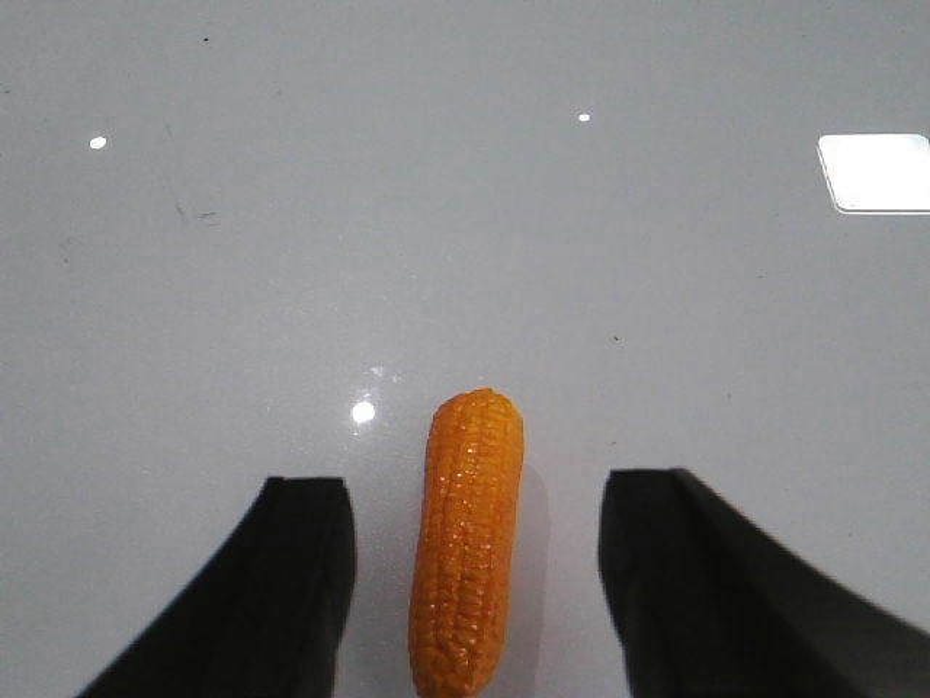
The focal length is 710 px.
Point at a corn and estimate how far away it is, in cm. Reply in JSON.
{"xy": [468, 538], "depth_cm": 28.9}
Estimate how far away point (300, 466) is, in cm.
36.3
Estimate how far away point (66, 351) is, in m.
0.418
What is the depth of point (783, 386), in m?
0.368
